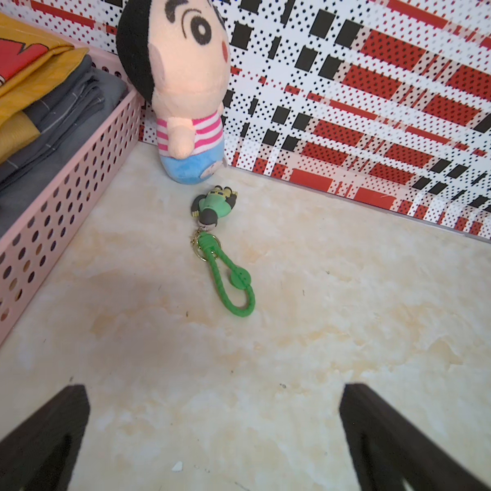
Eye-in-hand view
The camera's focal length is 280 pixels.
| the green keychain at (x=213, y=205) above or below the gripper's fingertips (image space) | above |
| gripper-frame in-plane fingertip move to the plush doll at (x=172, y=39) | 3.3 centimetres left, 12.4 centimetres up |
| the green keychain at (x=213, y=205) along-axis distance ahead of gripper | 23.0 centimetres |
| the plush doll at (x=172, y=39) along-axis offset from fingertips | 20.4 centimetres |
